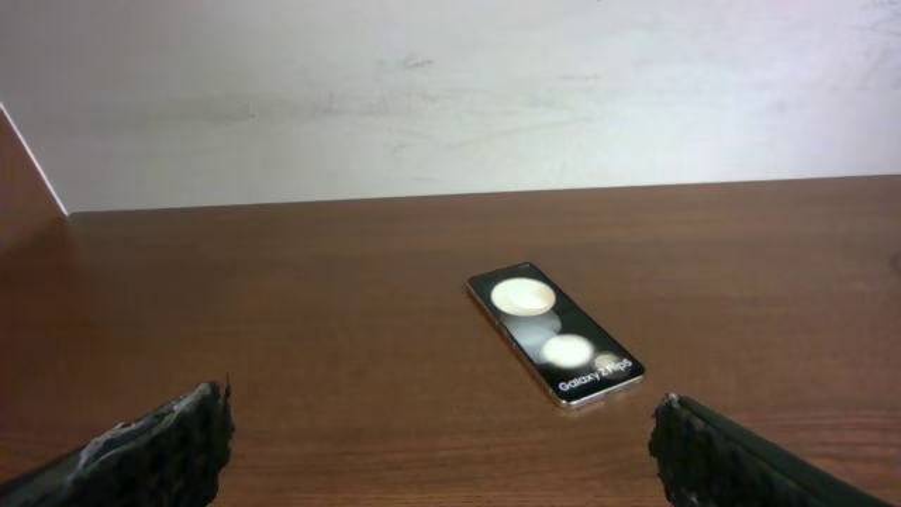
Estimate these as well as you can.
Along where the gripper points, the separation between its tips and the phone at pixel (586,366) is 19.6 centimetres.
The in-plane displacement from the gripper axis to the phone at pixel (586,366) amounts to 9.9 centimetres to the right and 15.0 centimetres down.
